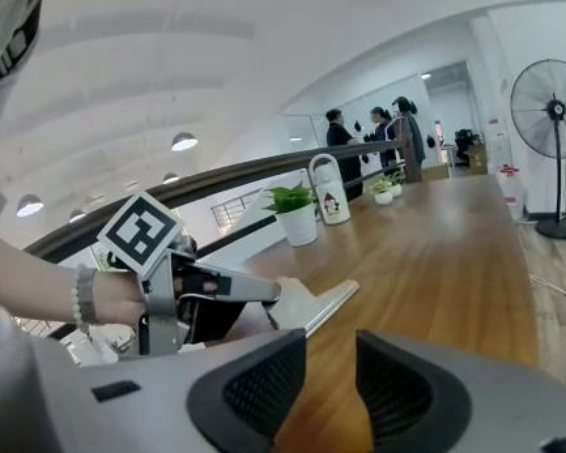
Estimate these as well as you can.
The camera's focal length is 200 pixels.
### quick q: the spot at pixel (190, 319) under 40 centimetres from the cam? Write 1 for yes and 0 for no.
1

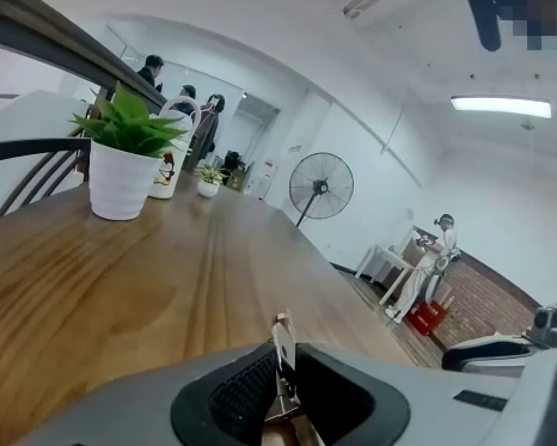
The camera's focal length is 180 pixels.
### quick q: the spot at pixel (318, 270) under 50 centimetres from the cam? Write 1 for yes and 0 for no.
1

